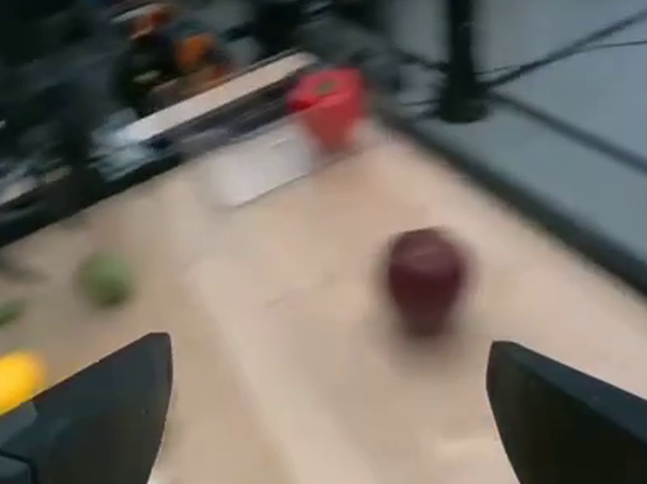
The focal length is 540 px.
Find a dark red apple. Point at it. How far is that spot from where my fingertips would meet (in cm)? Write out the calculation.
Where the fingertips would meet: pixel (340, 356), depth ≈ 10.9 cm
Dark red apple: pixel (427, 264), depth ≈ 38.4 cm
Ahead = object depth - fingertip depth = 38.4 - 10.9 = 27.5 cm
Right of the fingertips ≈ 8.9 cm
Down from the fingertips ≈ -1.9 cm
Straight-line distance = √(ahead² + right² + down²) = √(27.5² + 8.9² + (-1.9)²) = 29.0 cm
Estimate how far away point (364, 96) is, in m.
0.65
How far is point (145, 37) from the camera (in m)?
2.02
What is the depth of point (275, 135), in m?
0.71
